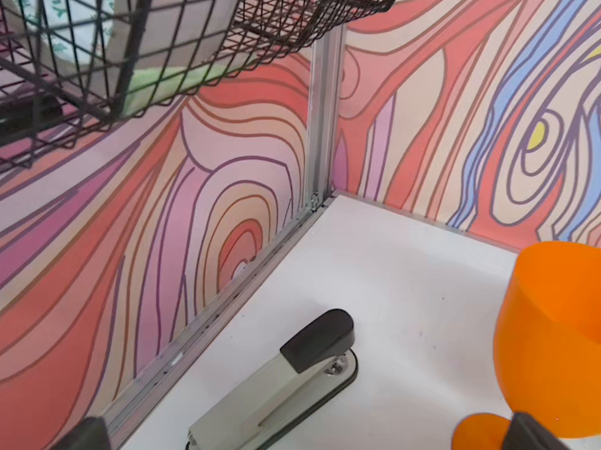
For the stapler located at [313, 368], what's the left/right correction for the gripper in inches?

right by 0.6 inches

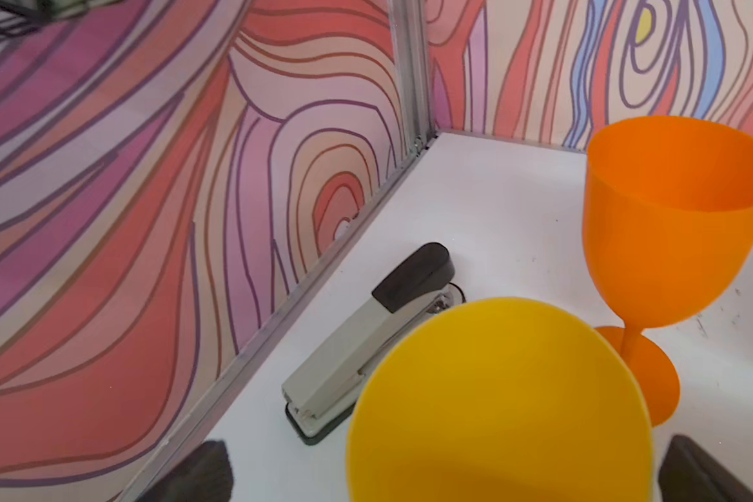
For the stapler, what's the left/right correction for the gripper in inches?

left by 0.4 inches

